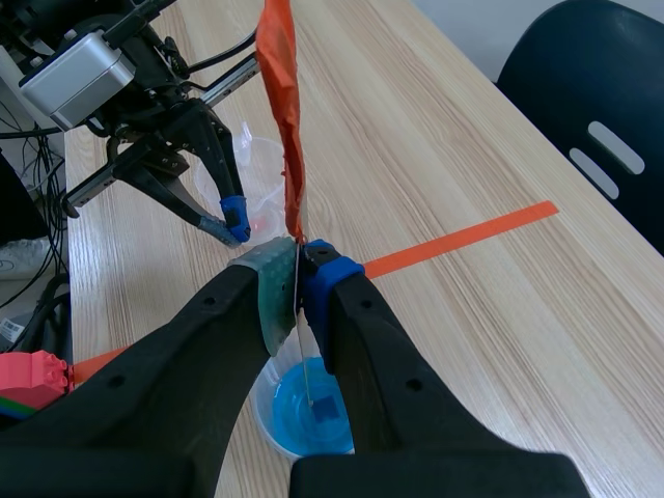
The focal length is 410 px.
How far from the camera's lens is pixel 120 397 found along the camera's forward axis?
61 mm

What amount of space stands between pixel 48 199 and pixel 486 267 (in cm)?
140.1

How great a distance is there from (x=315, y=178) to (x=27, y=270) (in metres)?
1.162

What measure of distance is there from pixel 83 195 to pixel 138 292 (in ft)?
0.602

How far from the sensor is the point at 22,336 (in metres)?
0.596

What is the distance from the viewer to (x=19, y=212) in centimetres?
119.6

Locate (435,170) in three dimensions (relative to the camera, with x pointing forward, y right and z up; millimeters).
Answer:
(506, 120, 95)

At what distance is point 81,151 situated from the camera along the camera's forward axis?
0.542m

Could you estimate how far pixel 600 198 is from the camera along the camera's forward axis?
47.2cm

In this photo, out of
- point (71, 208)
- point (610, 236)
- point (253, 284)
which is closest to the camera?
point (253, 284)

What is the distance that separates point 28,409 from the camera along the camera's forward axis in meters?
0.352

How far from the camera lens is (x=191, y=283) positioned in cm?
42.9

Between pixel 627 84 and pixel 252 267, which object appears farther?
pixel 627 84

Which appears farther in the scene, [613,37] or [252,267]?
[613,37]

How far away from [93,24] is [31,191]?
1360 millimetres

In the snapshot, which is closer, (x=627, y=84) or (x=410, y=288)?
(x=410, y=288)

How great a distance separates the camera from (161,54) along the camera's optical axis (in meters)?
0.257

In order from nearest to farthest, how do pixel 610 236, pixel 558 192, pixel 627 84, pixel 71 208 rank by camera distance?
pixel 71 208
pixel 610 236
pixel 558 192
pixel 627 84

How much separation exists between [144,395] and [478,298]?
389 millimetres

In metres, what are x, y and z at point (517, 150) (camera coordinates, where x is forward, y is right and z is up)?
(0.519, 0.230, 0.123)

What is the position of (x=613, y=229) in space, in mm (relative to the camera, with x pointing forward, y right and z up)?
(449, 307, 19)

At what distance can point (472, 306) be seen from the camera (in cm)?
40.5

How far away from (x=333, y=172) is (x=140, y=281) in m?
0.255
